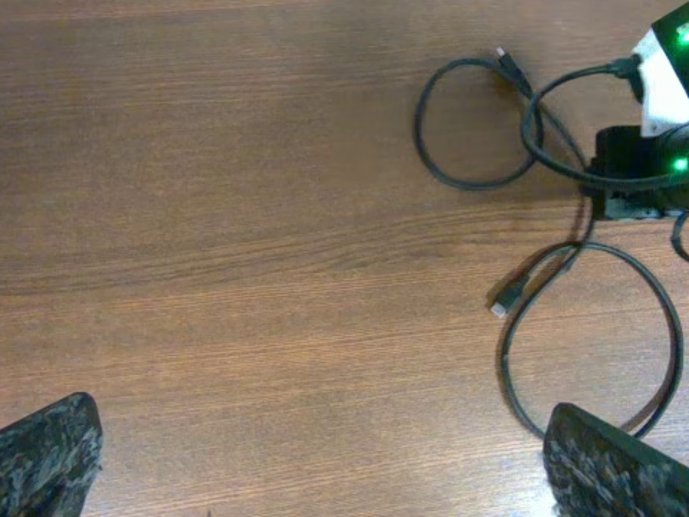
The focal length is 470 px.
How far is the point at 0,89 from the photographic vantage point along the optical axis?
16.78 inches

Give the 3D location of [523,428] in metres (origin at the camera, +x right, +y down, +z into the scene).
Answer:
(0.147, 0.140, 0.386)

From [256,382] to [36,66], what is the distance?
1.197 feet

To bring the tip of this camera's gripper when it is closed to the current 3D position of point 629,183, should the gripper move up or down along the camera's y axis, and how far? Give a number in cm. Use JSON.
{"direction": "up", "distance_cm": 8.3}

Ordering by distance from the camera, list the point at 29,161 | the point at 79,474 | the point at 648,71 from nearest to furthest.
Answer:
1. the point at 79,474
2. the point at 648,71
3. the point at 29,161

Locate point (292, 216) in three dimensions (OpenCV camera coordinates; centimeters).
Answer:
(-4.7, -3.8, 41.5)

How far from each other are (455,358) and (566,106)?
0.269 metres

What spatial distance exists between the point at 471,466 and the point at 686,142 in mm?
276

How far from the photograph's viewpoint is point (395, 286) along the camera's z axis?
406mm

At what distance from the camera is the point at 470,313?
1.328 feet

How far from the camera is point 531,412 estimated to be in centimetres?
38.9

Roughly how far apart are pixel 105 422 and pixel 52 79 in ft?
1.050

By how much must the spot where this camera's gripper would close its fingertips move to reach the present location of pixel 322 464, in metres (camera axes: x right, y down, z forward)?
(-0.014, 0.130, 0.275)

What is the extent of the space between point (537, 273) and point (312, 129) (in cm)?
24.2

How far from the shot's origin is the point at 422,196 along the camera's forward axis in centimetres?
42.7

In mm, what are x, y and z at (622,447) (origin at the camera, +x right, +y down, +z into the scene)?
(45, 30, 75)

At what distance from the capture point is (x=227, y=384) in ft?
1.243

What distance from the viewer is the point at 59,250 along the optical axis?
39.5 centimetres

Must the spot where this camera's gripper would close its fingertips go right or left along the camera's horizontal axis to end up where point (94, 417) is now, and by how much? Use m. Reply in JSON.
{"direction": "left", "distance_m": 0.047}

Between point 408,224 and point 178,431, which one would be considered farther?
point 408,224

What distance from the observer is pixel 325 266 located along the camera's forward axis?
0.406m

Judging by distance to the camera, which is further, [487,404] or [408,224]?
[408,224]

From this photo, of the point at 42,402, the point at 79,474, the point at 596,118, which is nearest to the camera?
the point at 79,474

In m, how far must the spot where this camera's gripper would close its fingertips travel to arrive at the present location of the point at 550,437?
0.046

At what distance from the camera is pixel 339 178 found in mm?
426

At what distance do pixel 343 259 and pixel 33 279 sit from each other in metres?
0.266

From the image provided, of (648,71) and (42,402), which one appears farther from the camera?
(42,402)
